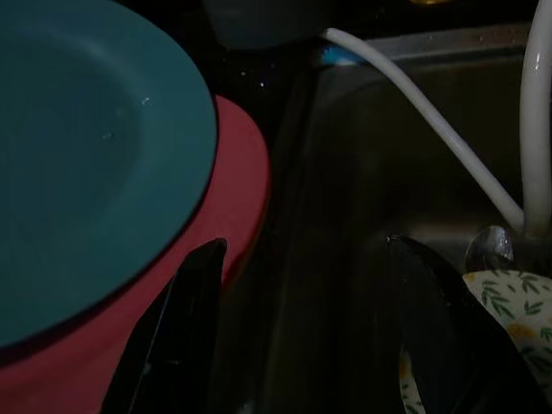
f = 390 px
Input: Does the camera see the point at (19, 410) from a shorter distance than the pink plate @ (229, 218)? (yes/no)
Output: yes
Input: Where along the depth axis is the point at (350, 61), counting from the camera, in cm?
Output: 30.6 cm
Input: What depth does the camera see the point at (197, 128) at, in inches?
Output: 7.3 in
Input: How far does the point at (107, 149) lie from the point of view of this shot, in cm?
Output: 18.3 cm
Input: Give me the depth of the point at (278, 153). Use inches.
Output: 8.8 in
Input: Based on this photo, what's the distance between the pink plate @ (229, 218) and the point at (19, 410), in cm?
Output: 8.5 cm
